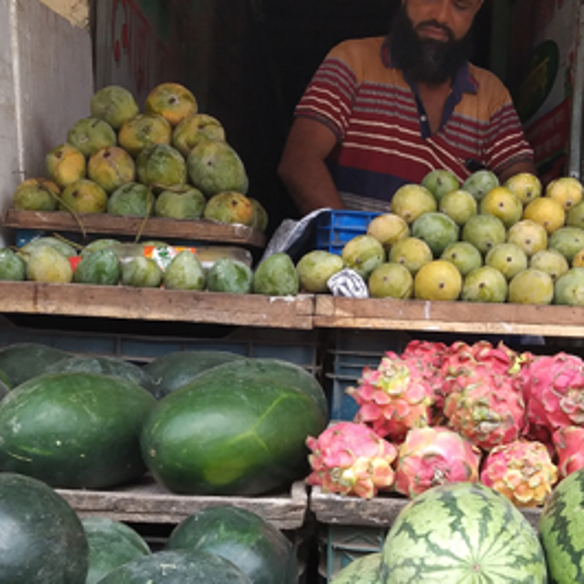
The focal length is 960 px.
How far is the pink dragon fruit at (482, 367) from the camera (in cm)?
272.1
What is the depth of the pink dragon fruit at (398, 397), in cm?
250.6
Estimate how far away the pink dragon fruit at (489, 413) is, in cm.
246.9
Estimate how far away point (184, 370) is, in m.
3.045
